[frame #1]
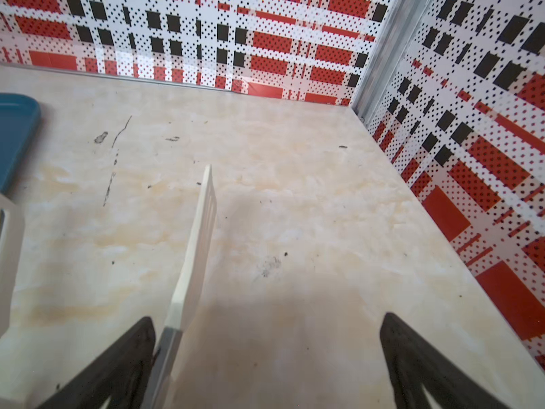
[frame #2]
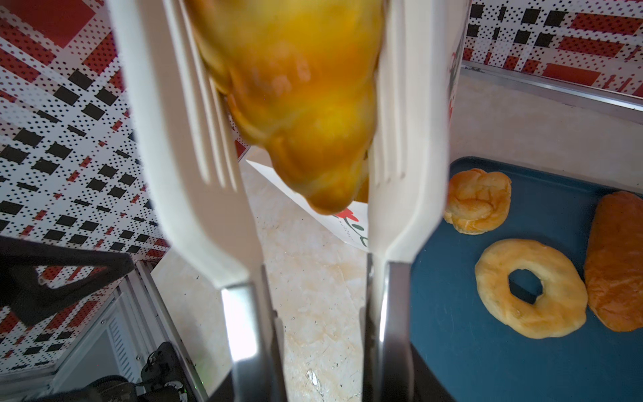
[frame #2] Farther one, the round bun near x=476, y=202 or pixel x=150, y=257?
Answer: pixel x=150, y=257
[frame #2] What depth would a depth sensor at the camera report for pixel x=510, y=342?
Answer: about 27.1 centimetres
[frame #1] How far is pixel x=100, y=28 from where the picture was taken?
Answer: about 35.2 centimetres
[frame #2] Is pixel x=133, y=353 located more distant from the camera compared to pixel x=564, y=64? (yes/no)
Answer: yes
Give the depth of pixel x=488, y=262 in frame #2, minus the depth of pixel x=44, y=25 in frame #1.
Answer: -5.7 centimetres
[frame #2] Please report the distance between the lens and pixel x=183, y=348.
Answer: about 42.9 centimetres
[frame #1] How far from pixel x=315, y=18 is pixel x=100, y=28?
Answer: about 34.8 centimetres
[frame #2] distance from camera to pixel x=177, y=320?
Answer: about 45.5 centimetres
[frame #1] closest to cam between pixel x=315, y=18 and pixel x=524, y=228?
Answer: pixel x=524, y=228
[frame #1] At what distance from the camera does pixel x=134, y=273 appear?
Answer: about 16.6 centimetres
